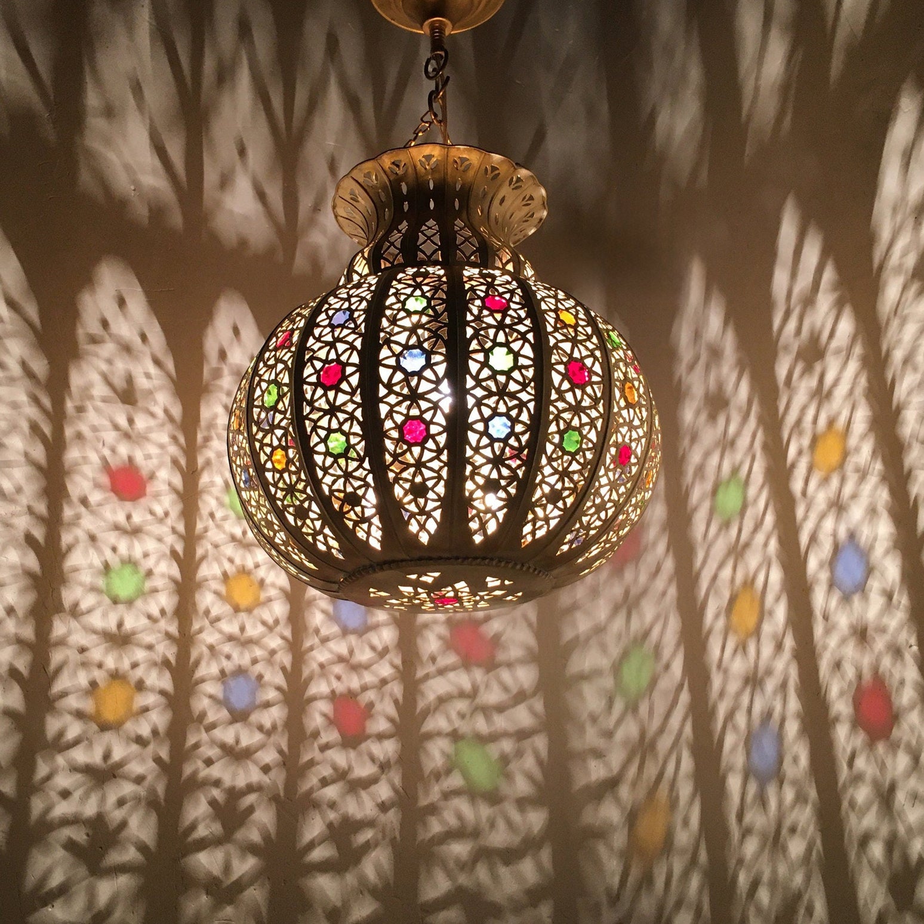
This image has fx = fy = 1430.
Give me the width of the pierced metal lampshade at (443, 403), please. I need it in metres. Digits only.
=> 0.281
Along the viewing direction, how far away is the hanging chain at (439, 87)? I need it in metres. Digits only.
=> 1.055
